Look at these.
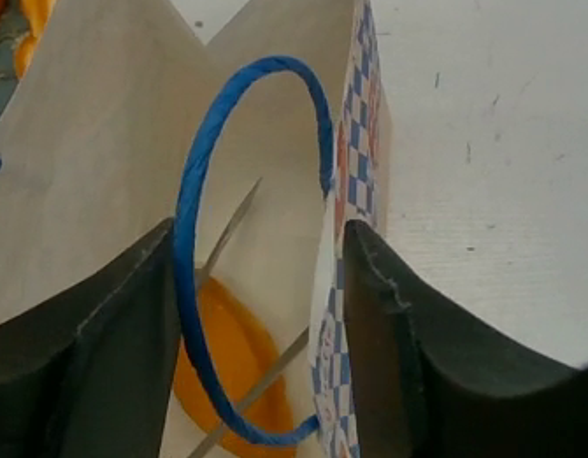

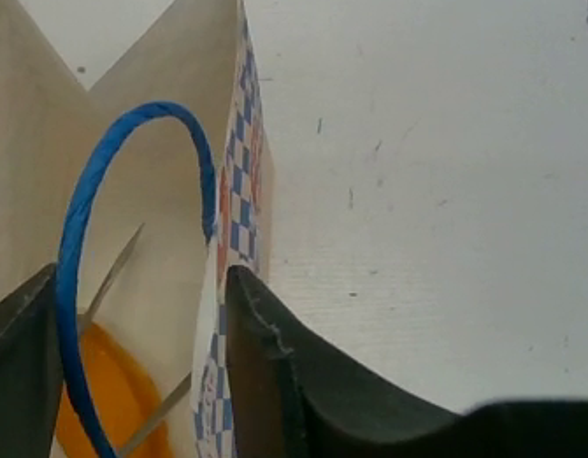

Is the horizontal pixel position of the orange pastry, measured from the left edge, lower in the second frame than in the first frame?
yes
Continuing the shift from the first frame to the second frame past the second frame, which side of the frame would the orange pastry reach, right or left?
left
